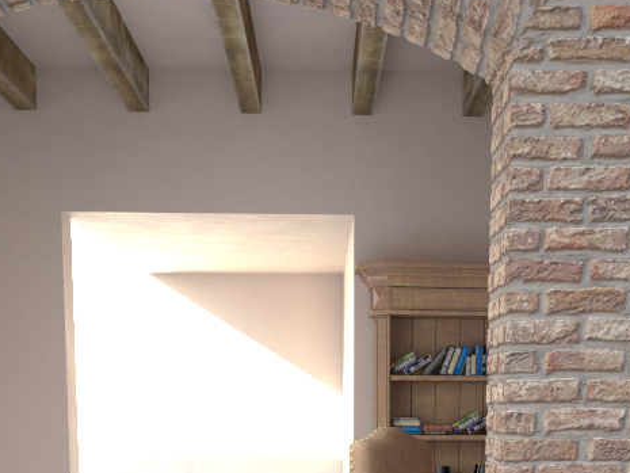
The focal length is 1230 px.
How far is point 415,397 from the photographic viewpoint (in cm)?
613

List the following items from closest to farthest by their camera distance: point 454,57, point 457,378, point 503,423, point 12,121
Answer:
point 503,423
point 454,57
point 457,378
point 12,121

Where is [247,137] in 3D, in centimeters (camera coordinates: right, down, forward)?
(-32, -45, 633)

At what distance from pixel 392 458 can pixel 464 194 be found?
5.77 feet

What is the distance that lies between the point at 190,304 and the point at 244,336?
45 centimetres

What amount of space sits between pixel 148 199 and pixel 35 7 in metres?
1.14

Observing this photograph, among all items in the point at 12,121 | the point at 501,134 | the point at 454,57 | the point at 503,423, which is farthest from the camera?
the point at 12,121

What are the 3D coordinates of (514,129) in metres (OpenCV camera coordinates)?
(0.52, -0.27, 3.37)

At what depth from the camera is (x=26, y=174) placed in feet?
20.7

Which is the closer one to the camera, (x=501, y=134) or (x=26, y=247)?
(x=501, y=134)

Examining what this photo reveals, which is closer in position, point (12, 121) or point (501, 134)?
point (501, 134)

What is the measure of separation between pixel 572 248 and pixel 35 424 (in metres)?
3.62

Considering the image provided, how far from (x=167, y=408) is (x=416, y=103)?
3.65m

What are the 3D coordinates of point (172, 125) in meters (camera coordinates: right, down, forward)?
(-0.68, -0.50, 6.34)

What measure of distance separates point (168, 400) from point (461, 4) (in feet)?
20.0

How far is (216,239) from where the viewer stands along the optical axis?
23.8ft

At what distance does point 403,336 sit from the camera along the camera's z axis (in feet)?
20.2

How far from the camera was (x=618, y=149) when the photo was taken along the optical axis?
3.36 meters

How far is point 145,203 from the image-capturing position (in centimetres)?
630

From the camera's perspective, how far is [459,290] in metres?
5.98

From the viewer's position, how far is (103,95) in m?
6.36

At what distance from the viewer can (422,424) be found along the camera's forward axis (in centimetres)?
603

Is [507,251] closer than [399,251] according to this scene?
Yes
